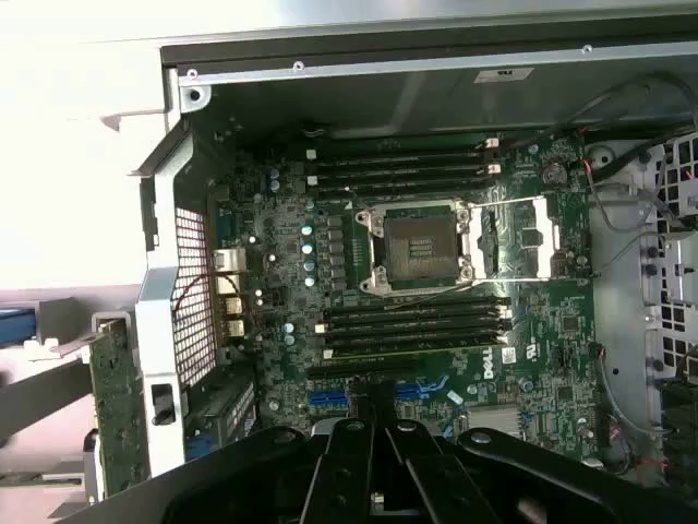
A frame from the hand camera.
The spot at (618, 508) lies at a distance from the motherboard at (436, 328) of about 11.0 inches.
By my estimate, the motherboard at (436, 328) is 13.9 inches from the camera.
In this image, the depth of the spot at (65, 432) is roughly 14.4 inches.
The scene depth at the spot at (253, 443) is 3.8 inches.
Relative to the camera, the spot at (33, 329) sits at a depth of 12.7 inches.
